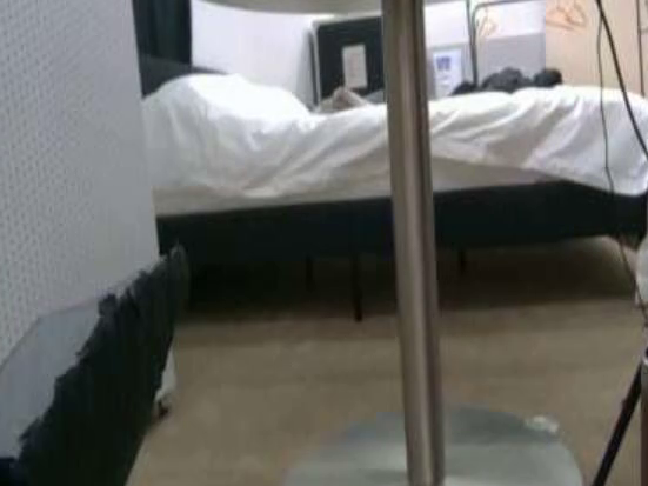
steel pedestal in view ... yes
viewer distance to the surface at (52, 188) ... 112 centimetres
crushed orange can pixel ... no crushed orange can in this image
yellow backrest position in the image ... not in view
